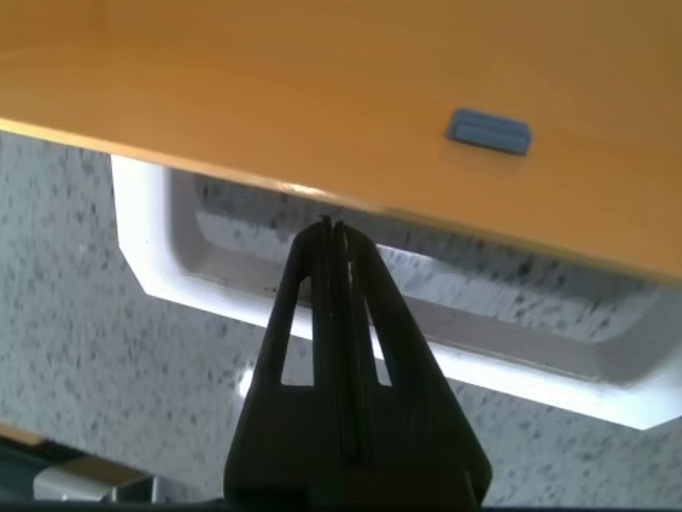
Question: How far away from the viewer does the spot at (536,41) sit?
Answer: Roughly 114 mm

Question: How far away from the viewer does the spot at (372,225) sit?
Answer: Roughly 145 mm

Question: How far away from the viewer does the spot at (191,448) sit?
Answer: Roughly 219 mm

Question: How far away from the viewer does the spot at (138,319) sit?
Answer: Roughly 180 mm

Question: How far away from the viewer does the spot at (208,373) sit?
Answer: Roughly 189 mm

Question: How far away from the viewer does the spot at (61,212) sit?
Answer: Roughly 158 mm

